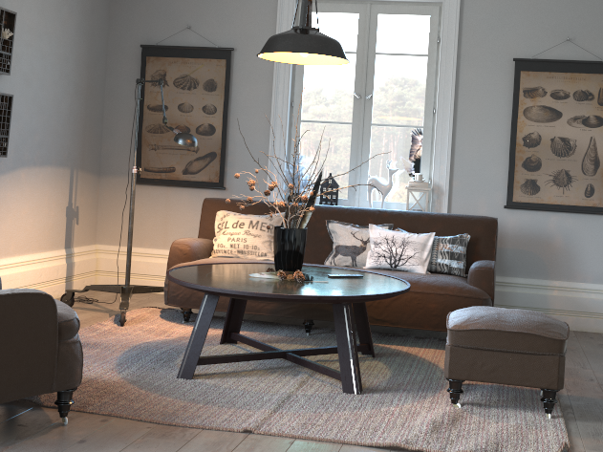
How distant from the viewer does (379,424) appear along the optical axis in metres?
3.61

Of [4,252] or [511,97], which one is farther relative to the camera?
[511,97]

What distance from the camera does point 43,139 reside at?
6203 mm

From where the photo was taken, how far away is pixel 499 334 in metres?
3.83

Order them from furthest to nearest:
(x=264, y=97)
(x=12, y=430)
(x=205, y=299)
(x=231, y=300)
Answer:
(x=264, y=97), (x=231, y=300), (x=205, y=299), (x=12, y=430)

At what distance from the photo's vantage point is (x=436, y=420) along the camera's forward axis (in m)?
3.64

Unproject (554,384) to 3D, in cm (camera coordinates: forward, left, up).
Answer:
(379, -114, -71)

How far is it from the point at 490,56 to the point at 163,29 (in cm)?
265

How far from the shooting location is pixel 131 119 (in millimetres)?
7013

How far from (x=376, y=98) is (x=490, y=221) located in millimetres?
1427

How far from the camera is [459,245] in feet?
18.6

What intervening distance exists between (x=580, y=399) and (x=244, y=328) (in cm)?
226

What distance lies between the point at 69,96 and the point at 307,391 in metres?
3.47

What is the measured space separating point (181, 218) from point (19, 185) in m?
1.40

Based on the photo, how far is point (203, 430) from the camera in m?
3.49

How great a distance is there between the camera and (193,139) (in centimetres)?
533

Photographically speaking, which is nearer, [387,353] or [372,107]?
[387,353]

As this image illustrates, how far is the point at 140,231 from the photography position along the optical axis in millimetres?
7040

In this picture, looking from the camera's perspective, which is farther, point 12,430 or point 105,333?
point 105,333

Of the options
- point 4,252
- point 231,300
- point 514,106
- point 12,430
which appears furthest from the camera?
point 514,106

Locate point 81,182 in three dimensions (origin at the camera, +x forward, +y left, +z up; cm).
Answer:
(681, 173, 34)

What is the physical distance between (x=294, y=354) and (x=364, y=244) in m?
1.32

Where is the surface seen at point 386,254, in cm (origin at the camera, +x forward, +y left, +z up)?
(561, -56, -19)
